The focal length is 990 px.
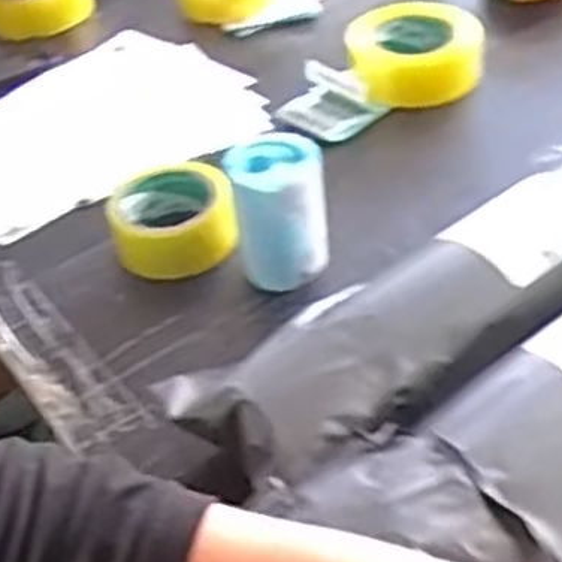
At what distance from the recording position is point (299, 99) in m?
0.99

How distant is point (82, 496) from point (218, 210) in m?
0.48

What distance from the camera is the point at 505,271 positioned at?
2.262 feet

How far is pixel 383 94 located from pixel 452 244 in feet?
0.98

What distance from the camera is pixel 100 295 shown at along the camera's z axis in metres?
0.83

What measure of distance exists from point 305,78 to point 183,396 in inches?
17.59

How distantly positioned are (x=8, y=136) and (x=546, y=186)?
565 millimetres

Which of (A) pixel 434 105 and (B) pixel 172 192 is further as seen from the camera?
(A) pixel 434 105

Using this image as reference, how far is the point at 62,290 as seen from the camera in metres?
0.83

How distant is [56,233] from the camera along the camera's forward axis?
0.89 meters

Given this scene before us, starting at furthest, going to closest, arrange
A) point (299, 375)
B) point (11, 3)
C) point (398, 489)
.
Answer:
point (11, 3) > point (299, 375) > point (398, 489)

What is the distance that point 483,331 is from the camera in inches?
25.81

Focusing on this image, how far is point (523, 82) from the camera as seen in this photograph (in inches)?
41.03

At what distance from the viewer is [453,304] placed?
26.24 inches

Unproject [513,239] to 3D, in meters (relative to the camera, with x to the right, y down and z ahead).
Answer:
(0.166, -0.030, 0.706)

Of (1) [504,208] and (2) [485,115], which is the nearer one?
(1) [504,208]

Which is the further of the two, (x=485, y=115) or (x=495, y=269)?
(x=485, y=115)

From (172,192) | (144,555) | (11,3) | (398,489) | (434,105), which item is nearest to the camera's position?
(144,555)

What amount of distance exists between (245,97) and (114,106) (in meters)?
0.14

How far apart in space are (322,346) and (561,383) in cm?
15.1

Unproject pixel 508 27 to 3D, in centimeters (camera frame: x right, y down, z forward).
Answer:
(25.9, -28.9, 111.0)

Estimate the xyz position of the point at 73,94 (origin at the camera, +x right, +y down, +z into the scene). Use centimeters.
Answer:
(-22.5, -20.2, 106.0)

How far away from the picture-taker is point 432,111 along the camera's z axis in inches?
38.61
